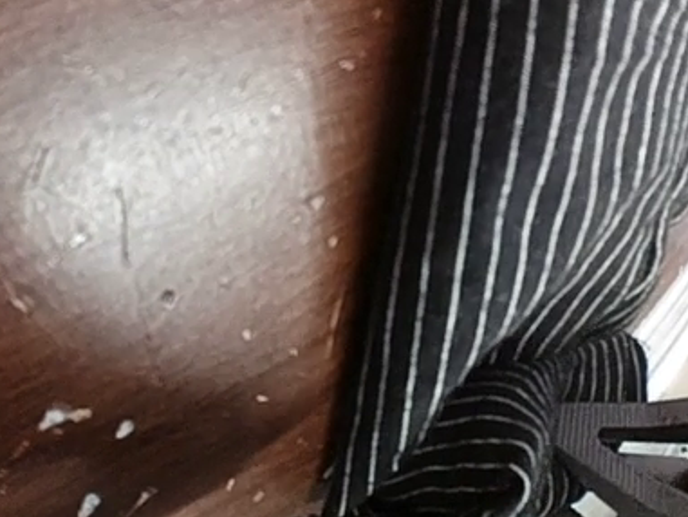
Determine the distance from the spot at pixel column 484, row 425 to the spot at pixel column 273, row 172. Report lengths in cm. 6.3 cm
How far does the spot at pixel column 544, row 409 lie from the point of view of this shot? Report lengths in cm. 12.1 cm
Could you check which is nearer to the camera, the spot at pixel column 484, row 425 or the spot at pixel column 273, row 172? the spot at pixel column 273, row 172
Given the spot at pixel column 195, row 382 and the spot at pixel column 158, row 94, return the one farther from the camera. the spot at pixel column 195, row 382
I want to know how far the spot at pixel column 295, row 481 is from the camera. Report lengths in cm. 12.1 cm
